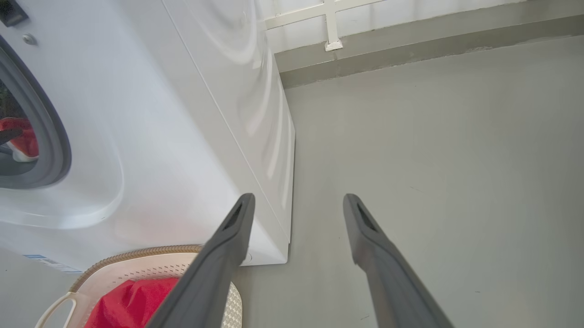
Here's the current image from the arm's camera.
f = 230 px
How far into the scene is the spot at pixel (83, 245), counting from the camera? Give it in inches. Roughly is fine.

Around 16 in

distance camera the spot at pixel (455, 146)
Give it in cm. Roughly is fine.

Around 55 cm

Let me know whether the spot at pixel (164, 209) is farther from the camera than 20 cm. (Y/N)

Y

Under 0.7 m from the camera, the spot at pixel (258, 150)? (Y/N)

Y

